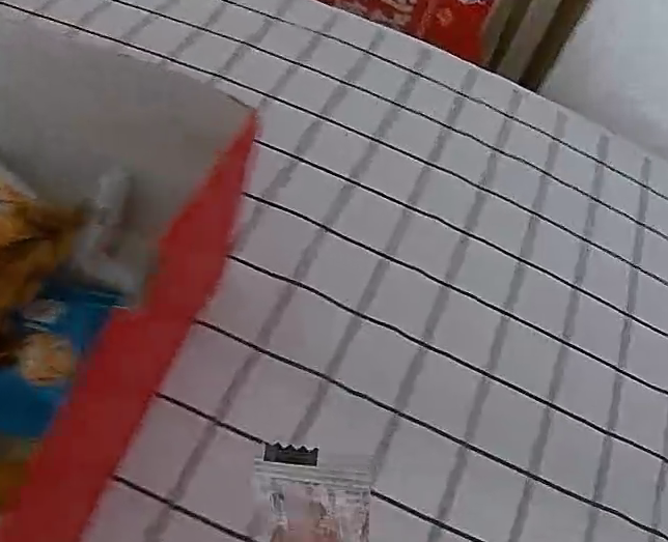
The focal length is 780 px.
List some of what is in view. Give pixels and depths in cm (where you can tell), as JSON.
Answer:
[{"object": "red box", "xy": [155, 371]}, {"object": "checked table", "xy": [528, 288], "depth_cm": 45.7}, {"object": "clear packet", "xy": [315, 537]}]

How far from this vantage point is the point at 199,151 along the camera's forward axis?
0.36 metres

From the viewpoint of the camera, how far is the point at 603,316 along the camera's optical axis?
1.505ft

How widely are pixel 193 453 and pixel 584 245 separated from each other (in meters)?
0.29

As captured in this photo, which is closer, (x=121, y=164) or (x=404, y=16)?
(x=121, y=164)

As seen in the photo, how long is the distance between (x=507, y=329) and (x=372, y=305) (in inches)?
3.13

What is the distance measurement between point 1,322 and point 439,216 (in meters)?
0.27

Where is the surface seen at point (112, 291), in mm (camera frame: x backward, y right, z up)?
(-359, -105, -8)

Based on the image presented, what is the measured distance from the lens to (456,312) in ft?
1.41

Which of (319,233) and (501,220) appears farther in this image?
(501,220)

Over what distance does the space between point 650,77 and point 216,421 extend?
1.07 metres

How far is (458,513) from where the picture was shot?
35.1cm

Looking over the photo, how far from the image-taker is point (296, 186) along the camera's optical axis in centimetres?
46.3

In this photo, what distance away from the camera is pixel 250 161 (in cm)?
35.1

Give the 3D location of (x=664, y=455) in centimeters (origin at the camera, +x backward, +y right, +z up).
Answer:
(-40.2, 18.8, -9.9)

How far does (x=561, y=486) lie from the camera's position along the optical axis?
0.37 m

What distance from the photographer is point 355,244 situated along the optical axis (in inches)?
17.51
